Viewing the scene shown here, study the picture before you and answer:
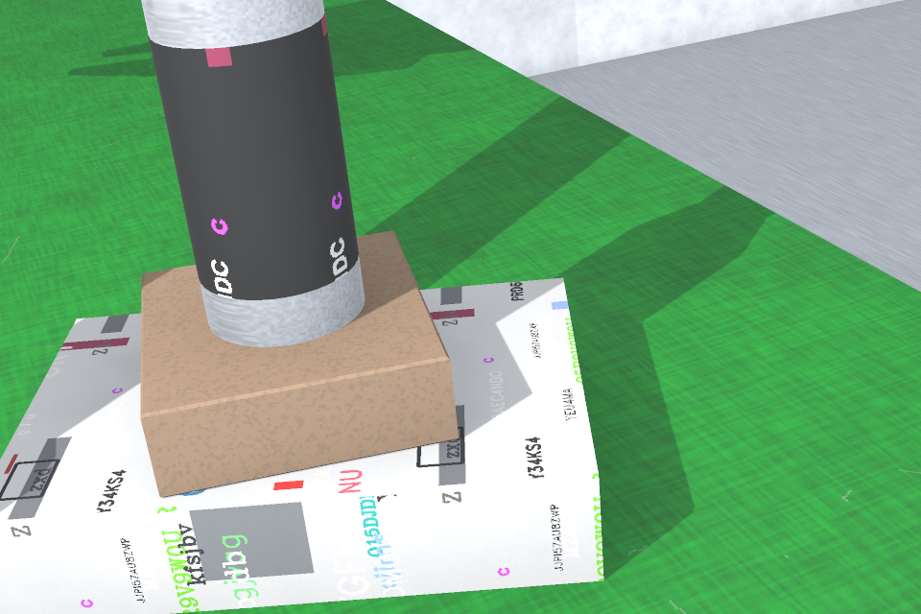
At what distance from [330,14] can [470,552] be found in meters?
0.647

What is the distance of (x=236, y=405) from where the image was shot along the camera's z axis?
33.6 centimetres

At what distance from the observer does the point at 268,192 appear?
0.336 metres

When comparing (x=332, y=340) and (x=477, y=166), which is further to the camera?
(x=477, y=166)

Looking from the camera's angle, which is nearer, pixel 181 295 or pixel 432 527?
pixel 432 527

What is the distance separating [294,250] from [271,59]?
53mm

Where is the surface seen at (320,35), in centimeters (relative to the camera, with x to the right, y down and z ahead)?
(-3.7, -7.1, 33.3)

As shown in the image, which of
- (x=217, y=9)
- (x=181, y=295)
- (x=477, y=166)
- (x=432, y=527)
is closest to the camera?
(x=217, y=9)

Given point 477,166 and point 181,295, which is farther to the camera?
point 477,166

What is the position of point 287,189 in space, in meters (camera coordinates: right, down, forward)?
(-0.046, -0.031, 0.337)

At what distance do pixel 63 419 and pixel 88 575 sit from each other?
0.184ft

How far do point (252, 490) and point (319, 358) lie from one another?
0.040 meters

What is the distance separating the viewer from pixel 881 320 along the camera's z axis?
465mm

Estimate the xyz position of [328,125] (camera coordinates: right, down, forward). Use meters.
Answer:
(-0.035, -0.049, 0.342)

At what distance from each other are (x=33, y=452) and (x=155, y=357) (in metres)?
0.050

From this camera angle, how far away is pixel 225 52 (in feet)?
1.042

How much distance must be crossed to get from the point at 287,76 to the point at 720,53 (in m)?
3.112

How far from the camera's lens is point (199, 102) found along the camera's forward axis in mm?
326

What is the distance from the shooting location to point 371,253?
406mm

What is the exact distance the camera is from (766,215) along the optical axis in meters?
0.554

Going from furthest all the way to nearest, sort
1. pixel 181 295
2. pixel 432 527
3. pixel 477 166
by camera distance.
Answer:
pixel 477 166 → pixel 181 295 → pixel 432 527

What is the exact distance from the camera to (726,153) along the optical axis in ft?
8.800

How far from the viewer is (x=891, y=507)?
1.211 ft
